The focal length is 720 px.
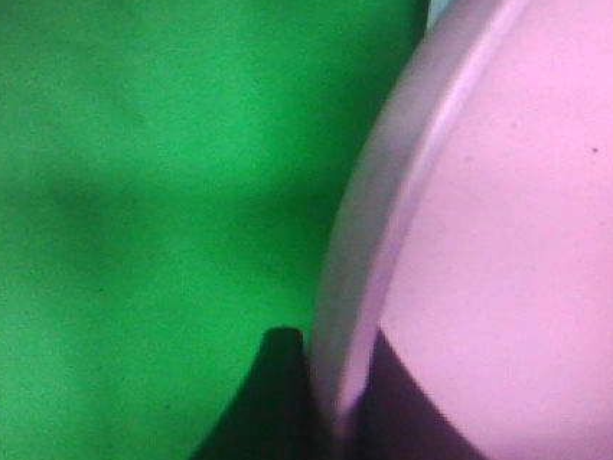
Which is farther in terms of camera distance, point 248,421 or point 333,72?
point 333,72

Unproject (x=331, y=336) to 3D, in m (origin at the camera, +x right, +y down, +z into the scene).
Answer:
(0.003, 0.014, 0.099)

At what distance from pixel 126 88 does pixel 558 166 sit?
11.0cm

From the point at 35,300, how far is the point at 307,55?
0.100m

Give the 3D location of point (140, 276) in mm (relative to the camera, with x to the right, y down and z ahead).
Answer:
(-46, 13, 200)

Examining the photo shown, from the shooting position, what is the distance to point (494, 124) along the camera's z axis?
12.4 cm

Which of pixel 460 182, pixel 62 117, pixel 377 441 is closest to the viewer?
pixel 377 441

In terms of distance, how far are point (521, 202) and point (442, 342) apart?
3.0 centimetres

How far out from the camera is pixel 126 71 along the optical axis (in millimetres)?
186

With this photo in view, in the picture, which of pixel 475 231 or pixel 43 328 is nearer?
pixel 475 231

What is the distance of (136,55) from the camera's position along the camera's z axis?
18.6cm

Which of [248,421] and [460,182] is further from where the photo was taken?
[460,182]

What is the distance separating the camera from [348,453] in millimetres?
96

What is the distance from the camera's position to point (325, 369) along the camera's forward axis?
0.098m

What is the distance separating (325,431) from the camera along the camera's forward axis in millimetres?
97

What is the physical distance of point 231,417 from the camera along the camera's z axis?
0.296 feet

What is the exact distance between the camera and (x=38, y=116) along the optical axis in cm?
18.0

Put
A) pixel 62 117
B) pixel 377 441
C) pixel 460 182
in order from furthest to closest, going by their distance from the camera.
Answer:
1. pixel 62 117
2. pixel 460 182
3. pixel 377 441

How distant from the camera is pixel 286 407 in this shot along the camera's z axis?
9.1 cm

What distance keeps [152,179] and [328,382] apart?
0.113 m

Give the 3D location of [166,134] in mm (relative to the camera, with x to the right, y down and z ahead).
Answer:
(-38, -26, 194)

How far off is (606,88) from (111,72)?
118mm

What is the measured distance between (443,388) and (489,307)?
1.8 centimetres
